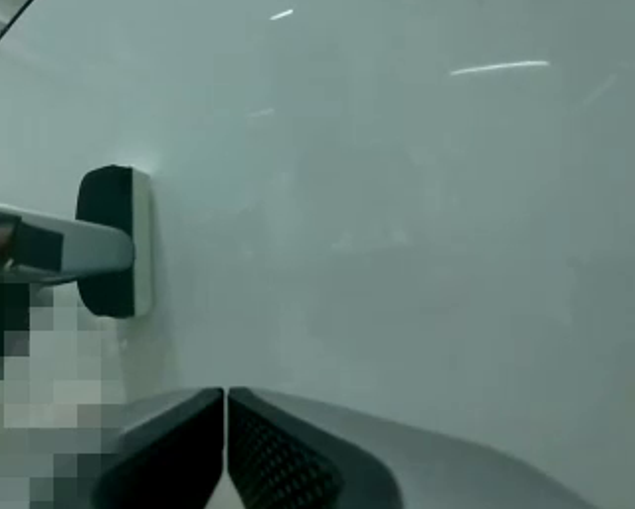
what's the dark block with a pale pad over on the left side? looks like a board eraser
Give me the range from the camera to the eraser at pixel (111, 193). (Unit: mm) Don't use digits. One hundred sixty-nine millimetres
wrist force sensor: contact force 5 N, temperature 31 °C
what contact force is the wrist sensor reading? 5 N
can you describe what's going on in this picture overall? a glossy pale surface, probably a whiteboard, fills most of the view, with a few bright streaks of reflected light on it. on the left, a dark eraser-like block with a pale pad is against the surface, with a grey arm or handle reaching in to it. dark gripper jaws show at the bottom, and the lower left corner is pixelated.
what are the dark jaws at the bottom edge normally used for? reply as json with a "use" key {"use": "gripping and holding objects"}
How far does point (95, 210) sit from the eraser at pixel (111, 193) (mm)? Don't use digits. Nineteen millimetres
